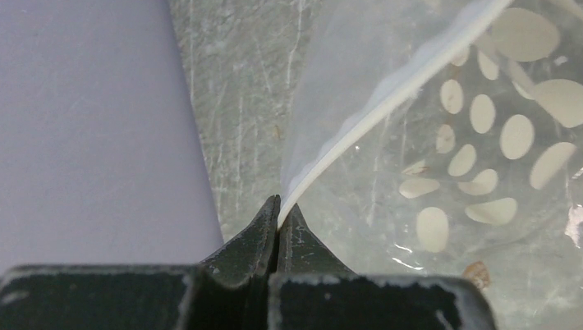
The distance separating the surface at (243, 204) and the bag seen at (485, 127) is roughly 37.6 centimeters.
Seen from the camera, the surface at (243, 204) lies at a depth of 57.5 centimeters.
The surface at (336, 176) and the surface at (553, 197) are 22.4 centimeters apart.
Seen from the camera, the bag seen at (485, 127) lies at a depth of 31.3 centimeters.
